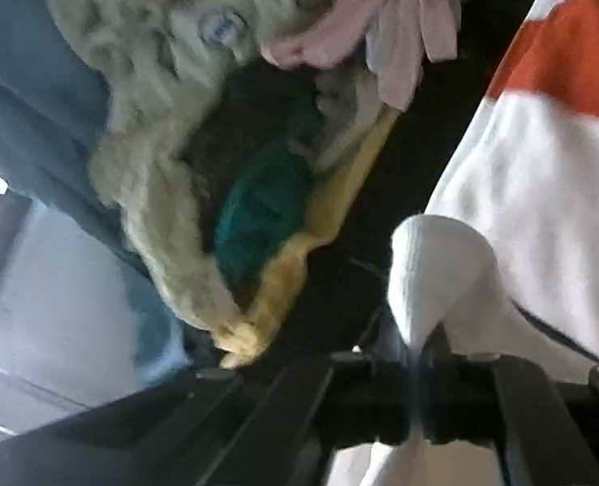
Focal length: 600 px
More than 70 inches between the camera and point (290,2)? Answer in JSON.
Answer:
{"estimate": false}
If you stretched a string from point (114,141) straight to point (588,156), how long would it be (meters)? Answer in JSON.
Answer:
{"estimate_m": 1.086}
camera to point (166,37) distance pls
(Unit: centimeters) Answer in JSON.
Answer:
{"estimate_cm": 108.6}
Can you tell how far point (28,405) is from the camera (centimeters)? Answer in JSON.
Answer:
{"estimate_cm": 134.2}
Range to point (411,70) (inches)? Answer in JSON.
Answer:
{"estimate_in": 34.9}
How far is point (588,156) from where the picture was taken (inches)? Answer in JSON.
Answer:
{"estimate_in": 11.2}
